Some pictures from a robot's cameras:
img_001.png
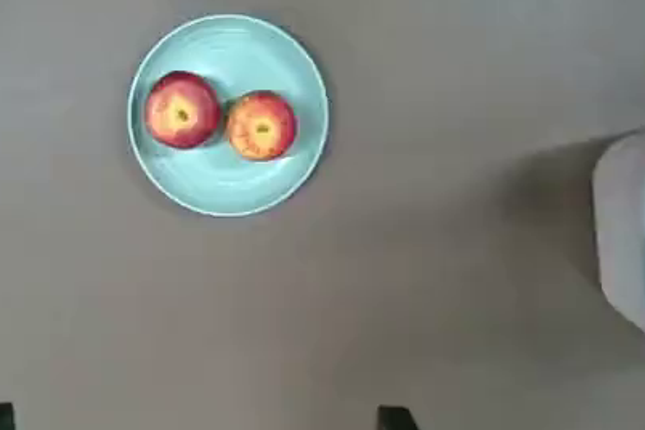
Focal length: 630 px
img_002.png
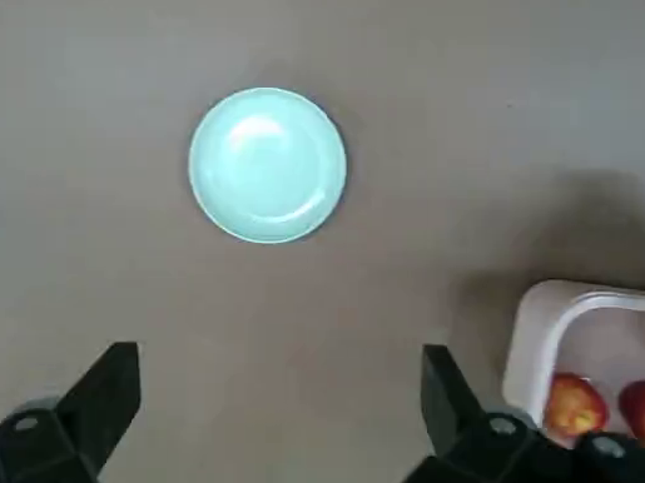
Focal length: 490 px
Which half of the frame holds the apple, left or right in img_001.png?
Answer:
Left.
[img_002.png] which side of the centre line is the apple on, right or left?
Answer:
Right.
